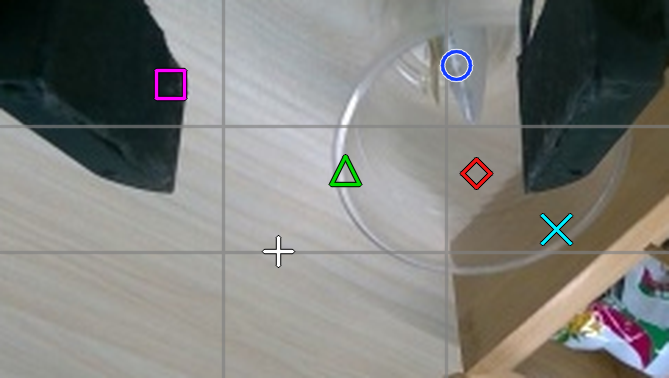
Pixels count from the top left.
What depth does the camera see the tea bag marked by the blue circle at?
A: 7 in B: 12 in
A
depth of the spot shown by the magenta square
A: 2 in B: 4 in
B
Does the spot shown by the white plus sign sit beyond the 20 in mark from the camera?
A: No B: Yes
A
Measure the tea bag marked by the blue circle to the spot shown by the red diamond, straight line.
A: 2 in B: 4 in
B
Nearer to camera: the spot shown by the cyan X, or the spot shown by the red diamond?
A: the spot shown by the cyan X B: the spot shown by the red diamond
A
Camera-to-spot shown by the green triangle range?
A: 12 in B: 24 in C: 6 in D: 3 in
C
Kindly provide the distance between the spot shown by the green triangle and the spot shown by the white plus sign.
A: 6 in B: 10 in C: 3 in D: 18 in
A
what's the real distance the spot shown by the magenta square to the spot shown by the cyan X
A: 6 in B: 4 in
B
